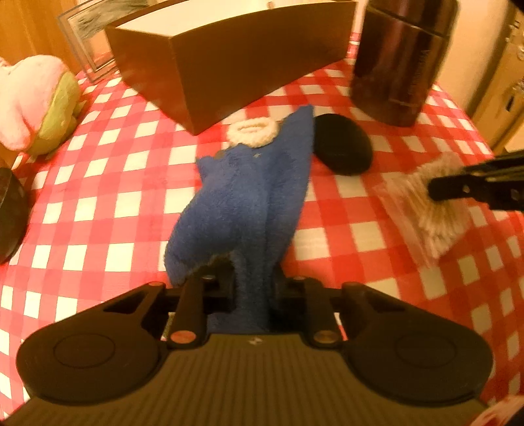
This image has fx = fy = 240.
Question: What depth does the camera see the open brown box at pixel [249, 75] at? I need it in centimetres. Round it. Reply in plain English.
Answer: Looking through the camera, the open brown box at pixel [249, 75] is about 25 centimetres away.

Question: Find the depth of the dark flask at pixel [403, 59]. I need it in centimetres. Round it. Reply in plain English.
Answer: The camera is separated from the dark flask at pixel [403, 59] by 19 centimetres.

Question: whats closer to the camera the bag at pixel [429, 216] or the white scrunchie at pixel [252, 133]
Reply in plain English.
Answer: For the bag at pixel [429, 216] versus the white scrunchie at pixel [252, 133], closer to the camera is the bag.

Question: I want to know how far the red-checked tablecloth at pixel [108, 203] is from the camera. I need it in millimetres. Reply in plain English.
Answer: From the lens, the red-checked tablecloth at pixel [108, 203] is about 216 millimetres away.

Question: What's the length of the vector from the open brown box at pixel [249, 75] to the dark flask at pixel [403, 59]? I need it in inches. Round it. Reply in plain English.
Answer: Straight-line distance, the open brown box at pixel [249, 75] to the dark flask at pixel [403, 59]: 7 inches.

